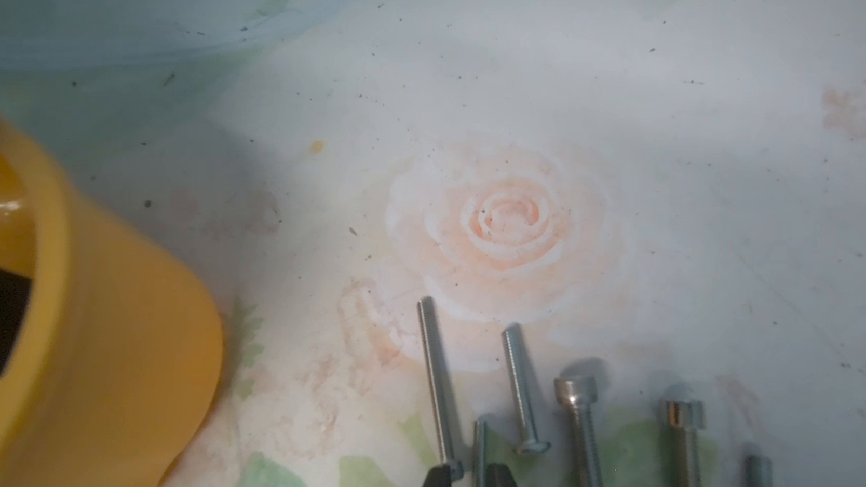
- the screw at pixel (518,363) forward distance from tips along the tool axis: 3.5 centimetres
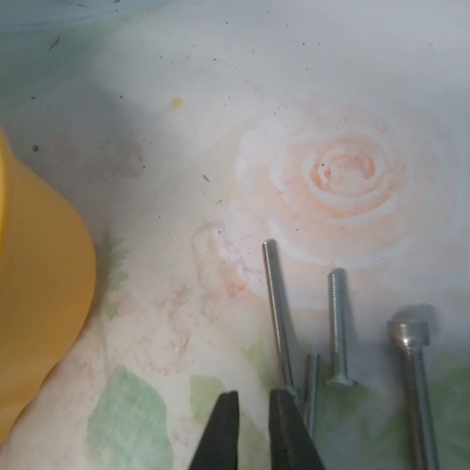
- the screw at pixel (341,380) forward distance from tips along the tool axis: 1.6 centimetres
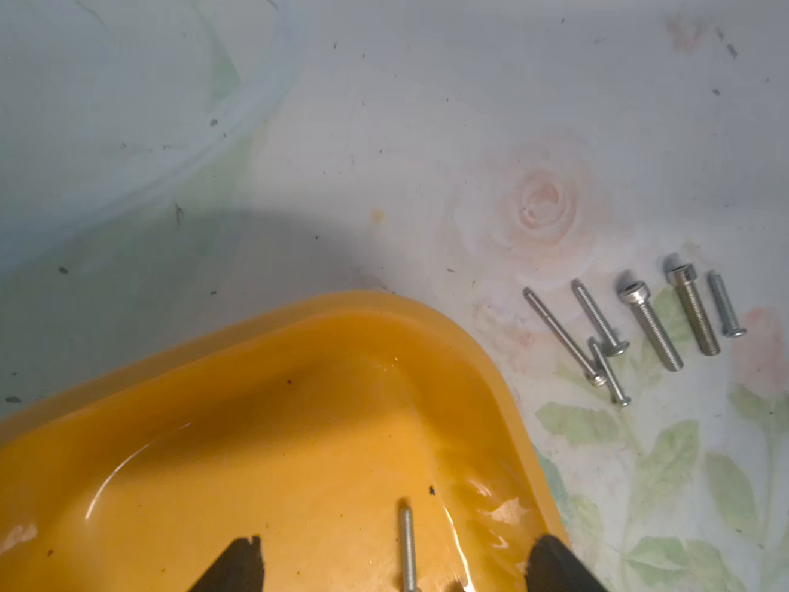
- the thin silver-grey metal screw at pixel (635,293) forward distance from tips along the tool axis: 13.1 centimetres
